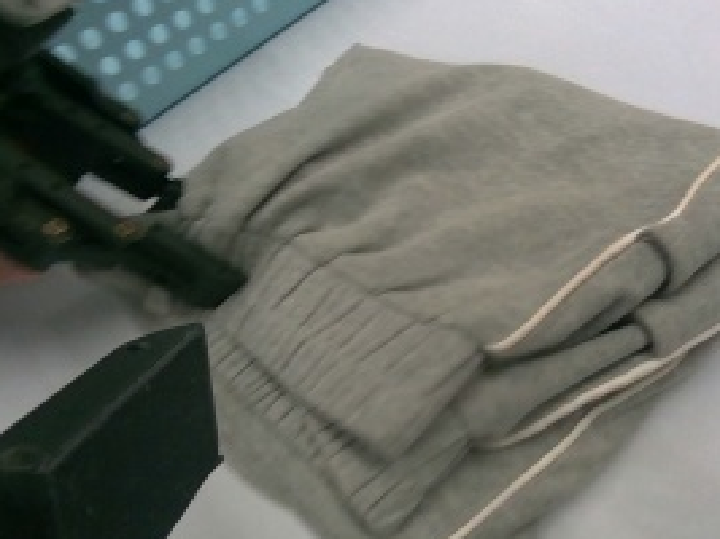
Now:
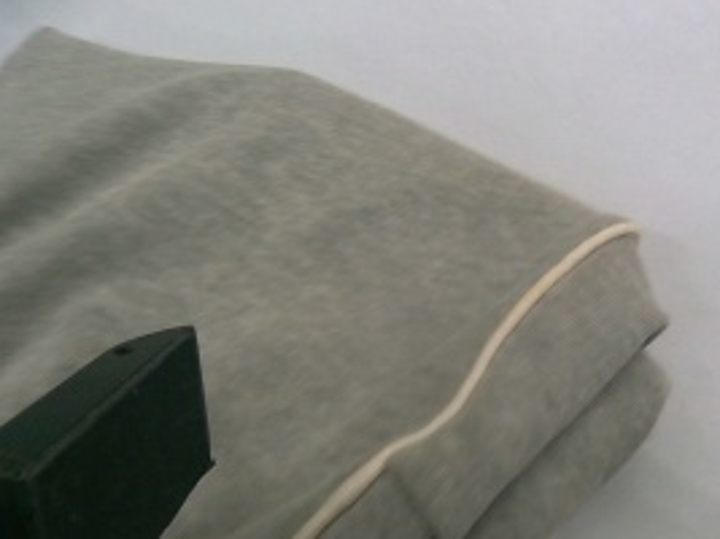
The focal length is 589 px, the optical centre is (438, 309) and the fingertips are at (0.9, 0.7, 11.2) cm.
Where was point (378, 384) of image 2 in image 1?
[609, 227]
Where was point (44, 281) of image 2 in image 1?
[391, 165]
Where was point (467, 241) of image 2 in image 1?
[661, 155]
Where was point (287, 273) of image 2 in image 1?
[538, 174]
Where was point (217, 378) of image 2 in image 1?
[504, 221]
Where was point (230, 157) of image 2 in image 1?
[500, 106]
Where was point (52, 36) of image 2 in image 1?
[363, 46]
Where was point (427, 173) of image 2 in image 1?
[631, 119]
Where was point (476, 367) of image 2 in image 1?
[690, 190]
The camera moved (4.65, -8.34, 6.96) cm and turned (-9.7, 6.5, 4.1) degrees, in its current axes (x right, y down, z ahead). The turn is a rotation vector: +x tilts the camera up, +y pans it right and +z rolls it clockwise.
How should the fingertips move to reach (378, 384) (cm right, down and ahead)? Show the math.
In image 1: (609, 227)
Lens distortion: small
Corrected for the turn = (609, 227) rotated by (9.7, -6.5, -4.1) degrees = (534, 115)
Disparity in y = 115 - 384 = -269 px
Pixels from centre = 115 - 309 = -194 px
Depth = (focal length * move down - pixels from centre * move ahead) / disparity = (589 * (-8.34) - (-194) * 6.96) / (-269) = (-4912.26 - (-1350.24)) / (-269) = -3562.02 / (-269) = 13.2 cm
Right of the camera = (x - centre x) * depth / focal length = (378 - 438) * 13.2 / 589 = -1.3 cm
Down from the camera = (y - centre y) * depth / focal length = (384 - 309) * 13.2 / 589 = 1.7 cm
Offset = (right, down, depth) - fingertips = (-1.3, 1.7, 13.2) - (0.9, 0.7, 11.2) = (-2.2, 1.0, 2.0) cm
Between the fingers? no
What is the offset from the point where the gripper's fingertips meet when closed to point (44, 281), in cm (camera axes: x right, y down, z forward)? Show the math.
In image 1: (391, 165)
Lens distortion: small
Corrected for the turn = (391, 165) rotated by (9.7, -6.5, -4.1) degrees = (303, 57)
Disparity in x = 303 - 44 = 259 px
Pixels from centre = 303 - 438 = -135 px
Depth = (focal length * move right - pixels from centre * move ahead) / disparity = (589 * 4.65 - (-135) * 6.96) / 259 = (2738.85 - (-939.6)) / 259 = 3678.45 / 259 = 14.2 cm
Right of the camera = (x - centre x) * depth / focal length = (44 - 438) * 14.2 / 589 = -9.5 cm
Down from the camera = (y - centre y) * depth / focal length = (281 - 309) * 14.2 / 589 = -0.7 cm
Offset = (right, down, depth) - fingertips = (-9.5, -0.7, 14.2) - (0.9, 0.7, 11.2) = (-10.4, -1.4, 3.0) cm
Between the fingers? no
